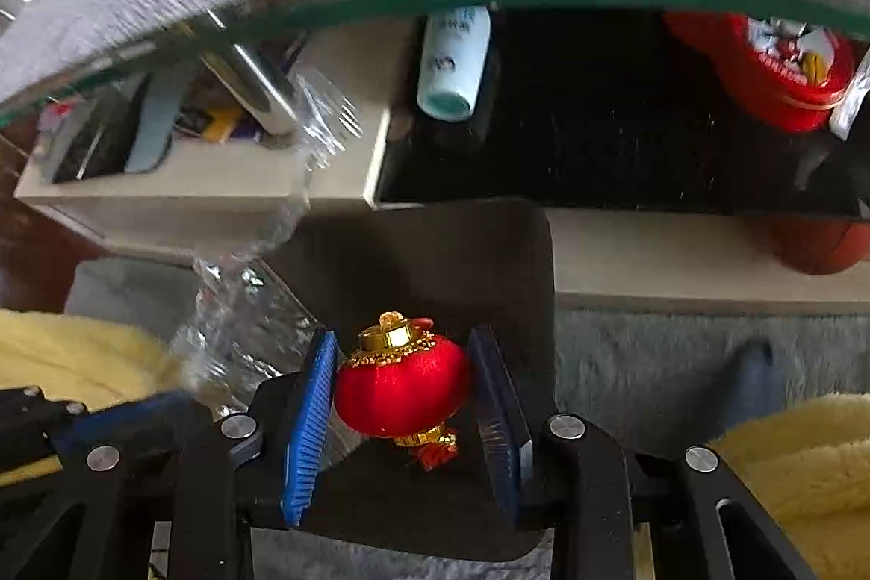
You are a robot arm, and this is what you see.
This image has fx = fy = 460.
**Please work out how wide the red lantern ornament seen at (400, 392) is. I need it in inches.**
1.2

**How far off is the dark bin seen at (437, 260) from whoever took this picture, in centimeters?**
34.6

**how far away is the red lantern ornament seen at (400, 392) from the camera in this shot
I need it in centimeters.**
10.6

